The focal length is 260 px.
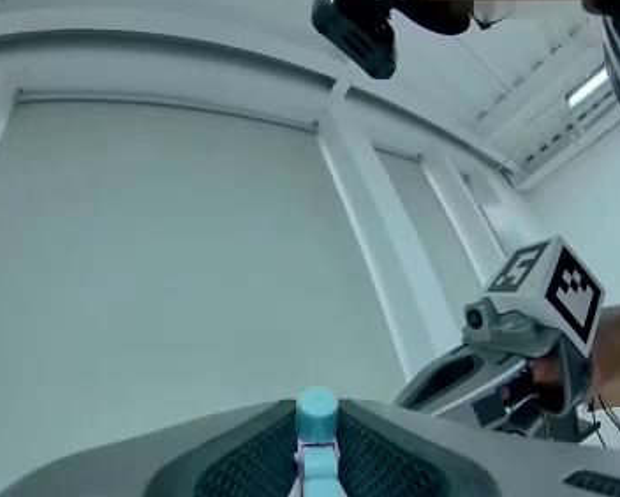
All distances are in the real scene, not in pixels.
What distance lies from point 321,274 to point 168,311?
575 mm

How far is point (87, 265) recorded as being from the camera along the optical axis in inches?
25.73

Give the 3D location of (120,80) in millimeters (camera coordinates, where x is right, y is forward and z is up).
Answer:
(-847, 962, 782)

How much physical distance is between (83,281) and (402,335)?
3.764 feet

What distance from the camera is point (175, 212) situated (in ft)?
2.879

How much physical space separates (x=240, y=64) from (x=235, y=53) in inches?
3.75

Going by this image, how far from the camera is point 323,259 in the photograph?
1087mm

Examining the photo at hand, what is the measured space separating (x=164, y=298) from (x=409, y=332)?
903mm

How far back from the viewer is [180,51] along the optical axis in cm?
105.7

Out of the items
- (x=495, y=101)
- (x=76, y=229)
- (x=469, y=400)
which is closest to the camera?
(x=469, y=400)

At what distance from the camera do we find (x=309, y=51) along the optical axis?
125.8cm

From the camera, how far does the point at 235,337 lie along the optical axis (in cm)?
76.7

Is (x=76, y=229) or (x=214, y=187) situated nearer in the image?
(x=76, y=229)

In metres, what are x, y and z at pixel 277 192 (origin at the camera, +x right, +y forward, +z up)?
(-0.142, 1.154, 0.244)

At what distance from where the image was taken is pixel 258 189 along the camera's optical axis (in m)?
1.112

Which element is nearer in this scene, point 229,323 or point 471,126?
point 229,323

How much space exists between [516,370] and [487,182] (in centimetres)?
290.4

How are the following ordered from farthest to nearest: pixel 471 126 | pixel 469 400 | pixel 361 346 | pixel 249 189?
pixel 471 126 → pixel 249 189 → pixel 361 346 → pixel 469 400

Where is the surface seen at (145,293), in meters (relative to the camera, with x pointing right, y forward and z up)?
(-0.486, 0.702, -0.126)

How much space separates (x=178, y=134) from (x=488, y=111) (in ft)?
8.860

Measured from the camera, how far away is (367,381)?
901 mm

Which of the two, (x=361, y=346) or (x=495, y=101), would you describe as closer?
(x=361, y=346)

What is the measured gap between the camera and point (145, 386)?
581mm
